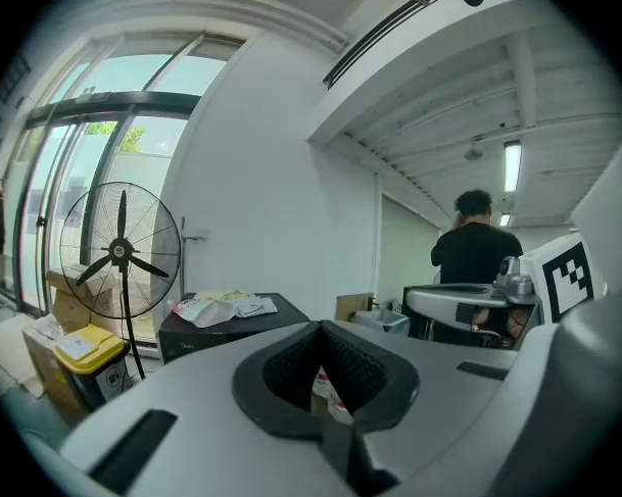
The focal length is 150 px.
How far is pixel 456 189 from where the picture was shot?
7.447 ft

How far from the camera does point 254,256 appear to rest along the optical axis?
122.4cm

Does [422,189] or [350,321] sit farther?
[422,189]

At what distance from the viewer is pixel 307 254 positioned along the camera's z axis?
4.832 feet

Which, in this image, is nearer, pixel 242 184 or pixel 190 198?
pixel 190 198

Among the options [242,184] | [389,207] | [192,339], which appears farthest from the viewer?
[389,207]

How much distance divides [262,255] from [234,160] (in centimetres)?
83.2

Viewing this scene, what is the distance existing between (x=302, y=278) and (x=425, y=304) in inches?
53.63

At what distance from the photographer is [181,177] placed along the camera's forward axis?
2.989 feet

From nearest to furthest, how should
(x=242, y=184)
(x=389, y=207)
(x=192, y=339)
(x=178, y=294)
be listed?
(x=192, y=339)
(x=178, y=294)
(x=242, y=184)
(x=389, y=207)

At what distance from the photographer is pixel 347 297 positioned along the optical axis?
5.651ft

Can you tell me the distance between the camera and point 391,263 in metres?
2.46

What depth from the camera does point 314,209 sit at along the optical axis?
1.50 meters

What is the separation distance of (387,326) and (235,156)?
6.811 feet

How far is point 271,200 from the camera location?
4.207 feet

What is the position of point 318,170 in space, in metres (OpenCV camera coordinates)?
(0.071, -0.815, 1.517)

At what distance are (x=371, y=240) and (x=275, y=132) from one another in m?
1.68

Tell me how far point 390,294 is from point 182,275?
2.87 m

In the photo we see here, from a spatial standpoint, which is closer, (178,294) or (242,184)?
(178,294)

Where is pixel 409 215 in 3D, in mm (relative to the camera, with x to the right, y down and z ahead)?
(2036, -686, 2848)

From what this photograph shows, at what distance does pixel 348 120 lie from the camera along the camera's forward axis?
1.14 meters

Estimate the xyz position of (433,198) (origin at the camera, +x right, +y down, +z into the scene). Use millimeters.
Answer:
(2845, -1176, 2924)

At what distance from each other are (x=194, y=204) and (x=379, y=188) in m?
2.19
